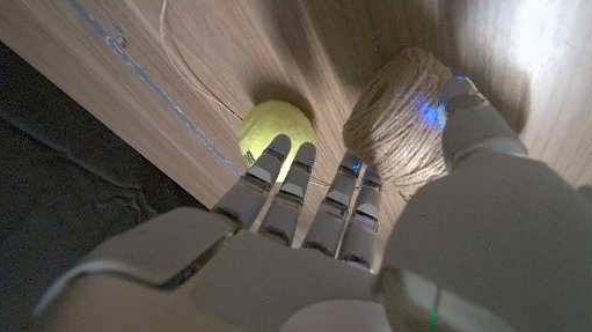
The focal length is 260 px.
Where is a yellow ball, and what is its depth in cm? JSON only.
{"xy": [275, 118], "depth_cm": 20.9}
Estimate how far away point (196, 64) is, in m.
0.248
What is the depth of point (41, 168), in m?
0.408
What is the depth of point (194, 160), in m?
0.444
